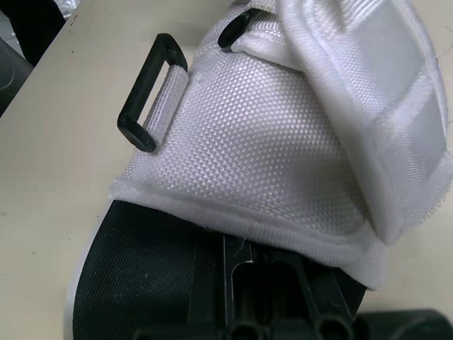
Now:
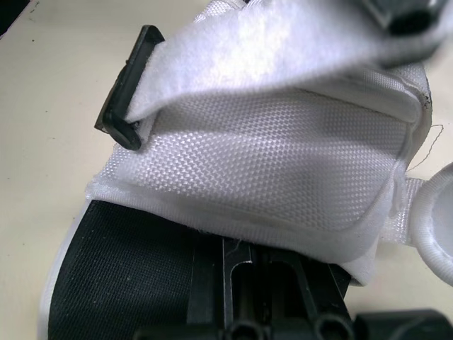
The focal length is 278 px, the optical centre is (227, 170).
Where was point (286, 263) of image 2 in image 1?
on the gripper
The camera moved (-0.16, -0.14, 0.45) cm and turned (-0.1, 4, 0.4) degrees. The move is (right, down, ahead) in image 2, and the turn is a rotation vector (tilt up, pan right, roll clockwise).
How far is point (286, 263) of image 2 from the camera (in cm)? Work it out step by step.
Match in image 1: it moves with the camera, so can't triangulate
Estimated depth ≈ 6.0 cm
